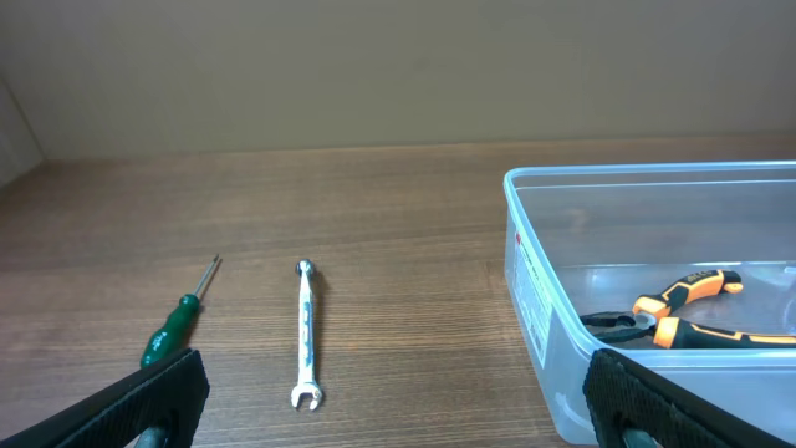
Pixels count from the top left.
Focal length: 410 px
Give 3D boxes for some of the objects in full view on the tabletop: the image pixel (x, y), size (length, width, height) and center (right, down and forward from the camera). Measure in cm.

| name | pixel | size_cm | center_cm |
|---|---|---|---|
| silver wrench | [306, 383] | [12.2, 1.9, 2.2] | [-7.0, 7.7, 30.9] |

